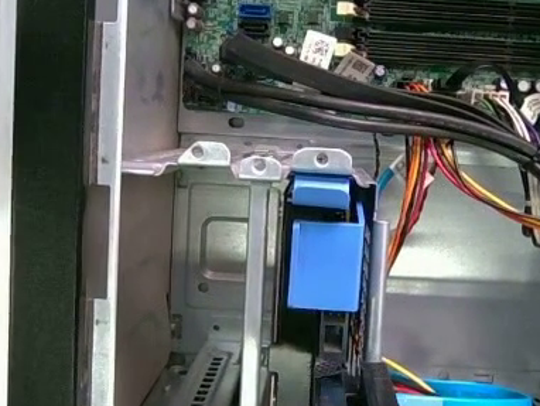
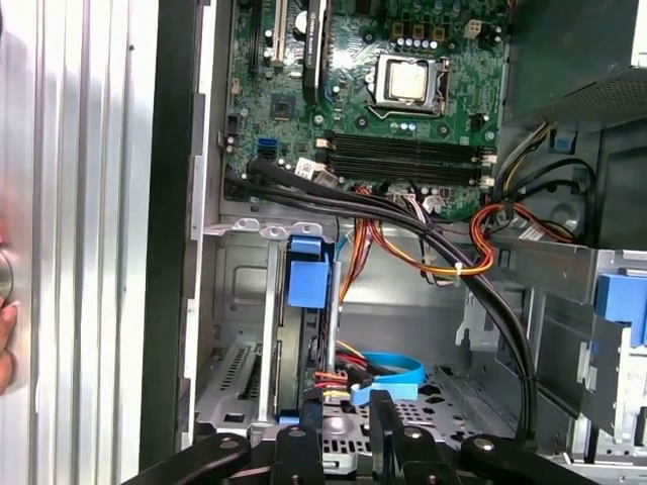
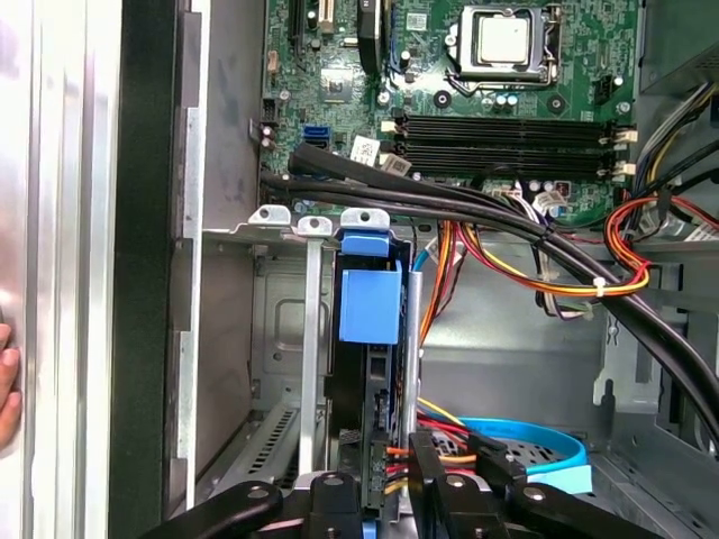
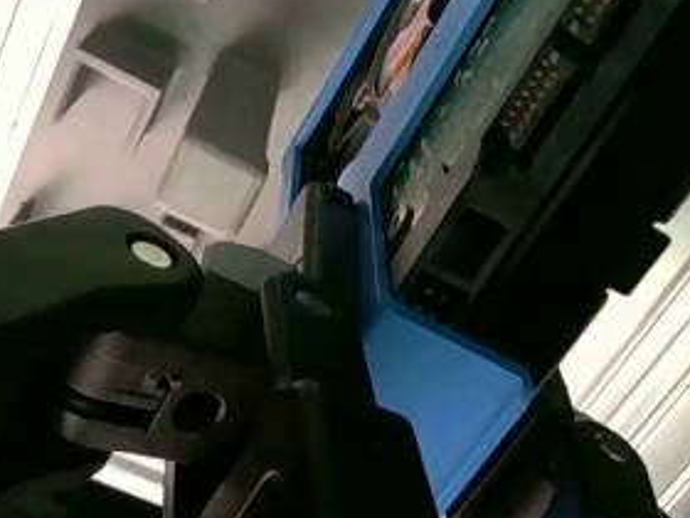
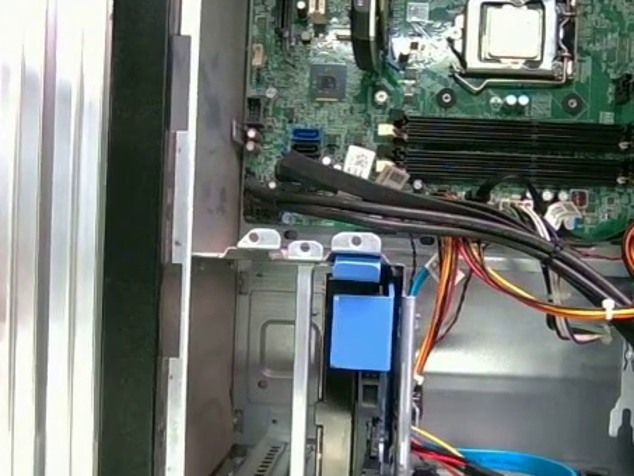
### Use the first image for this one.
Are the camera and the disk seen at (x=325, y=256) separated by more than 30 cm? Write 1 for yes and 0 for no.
0

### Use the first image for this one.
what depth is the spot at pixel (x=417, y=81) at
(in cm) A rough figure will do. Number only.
28

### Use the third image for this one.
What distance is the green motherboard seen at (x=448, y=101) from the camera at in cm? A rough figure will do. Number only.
29

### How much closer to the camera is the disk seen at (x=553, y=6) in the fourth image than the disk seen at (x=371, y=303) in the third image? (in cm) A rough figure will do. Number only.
3

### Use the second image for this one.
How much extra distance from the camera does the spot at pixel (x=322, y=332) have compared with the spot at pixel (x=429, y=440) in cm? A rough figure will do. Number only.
14

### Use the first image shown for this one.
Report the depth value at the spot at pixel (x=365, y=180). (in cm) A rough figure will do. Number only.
17

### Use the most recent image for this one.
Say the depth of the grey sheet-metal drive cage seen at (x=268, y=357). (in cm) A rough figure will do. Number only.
35

